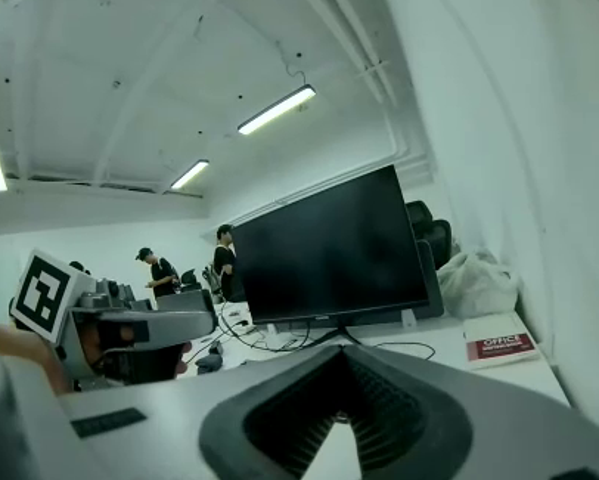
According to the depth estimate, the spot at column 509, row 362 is 27 cm from the camera.
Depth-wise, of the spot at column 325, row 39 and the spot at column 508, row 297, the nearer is the spot at column 508, row 297.
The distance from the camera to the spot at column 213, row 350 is 82 cm.
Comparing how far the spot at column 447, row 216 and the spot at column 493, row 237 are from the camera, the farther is the spot at column 447, row 216.
